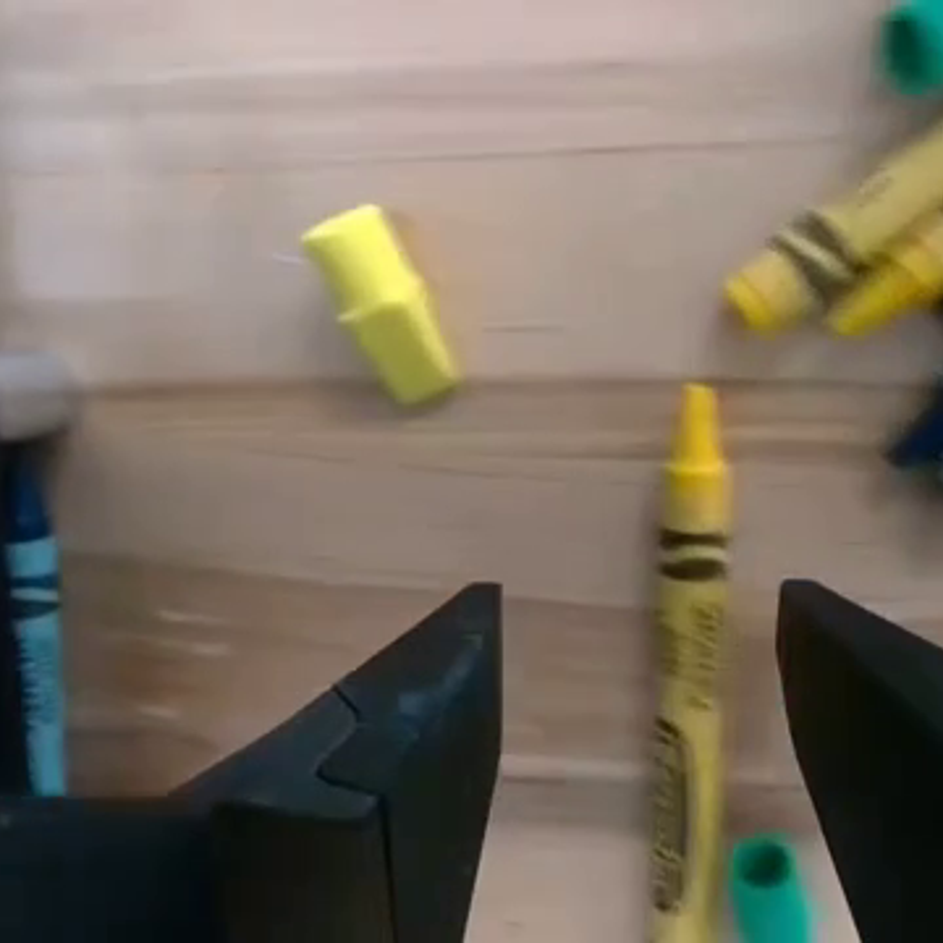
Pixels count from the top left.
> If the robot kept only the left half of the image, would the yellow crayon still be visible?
No.
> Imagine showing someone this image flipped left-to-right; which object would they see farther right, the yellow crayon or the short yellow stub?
The short yellow stub.
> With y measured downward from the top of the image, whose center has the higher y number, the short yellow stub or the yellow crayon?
The yellow crayon.
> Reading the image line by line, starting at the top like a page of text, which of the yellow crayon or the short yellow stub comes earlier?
The short yellow stub.
